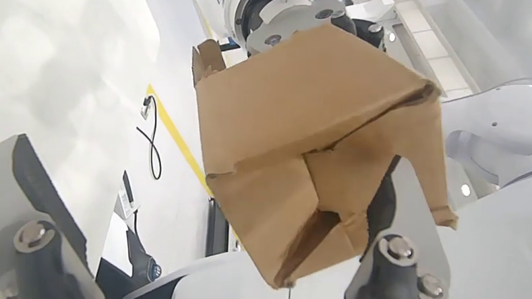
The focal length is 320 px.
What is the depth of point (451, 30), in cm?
477.3
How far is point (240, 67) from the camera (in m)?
0.156
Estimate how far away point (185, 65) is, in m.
2.522
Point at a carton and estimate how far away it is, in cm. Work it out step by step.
Position in the image: (312, 117)
Edge pixels: (210, 188), (440, 105)
Apparent size = √((440 - 210)² + (188 - 105)²) = 245 px
Actual size ≈ 8.2 cm
Distance = focal length × actual size / apparent size = 320 × 8.2 / 245 = 10.7 cm
